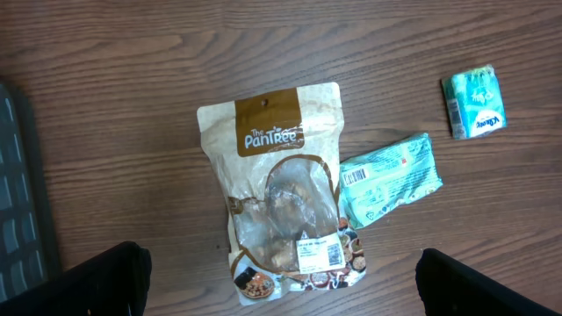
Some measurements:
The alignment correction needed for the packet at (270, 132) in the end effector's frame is 12 millimeters left and 32 millimeters down.
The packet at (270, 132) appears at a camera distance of 290 millimeters.
